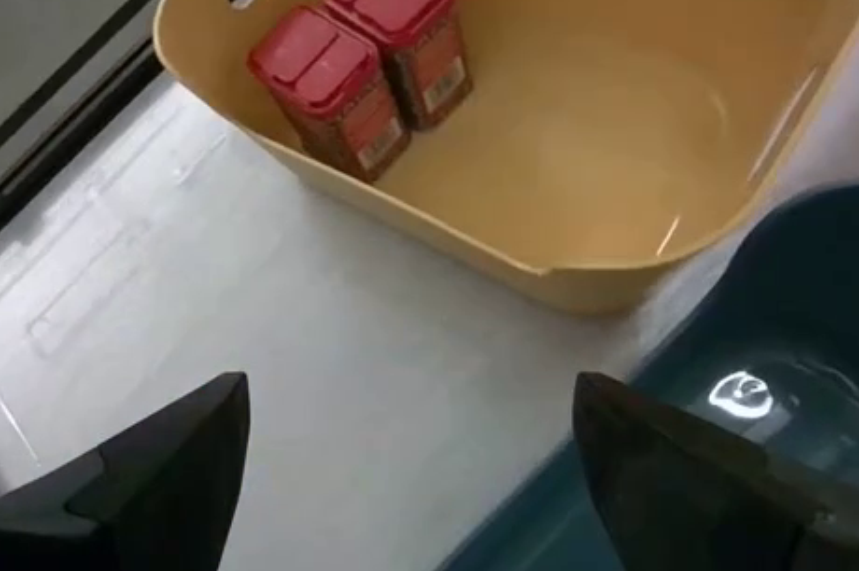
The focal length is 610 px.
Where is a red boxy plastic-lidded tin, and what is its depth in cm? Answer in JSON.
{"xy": [314, 62], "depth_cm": 31.1}
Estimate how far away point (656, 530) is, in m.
0.08
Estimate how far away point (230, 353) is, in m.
0.36
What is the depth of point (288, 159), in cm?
32.4
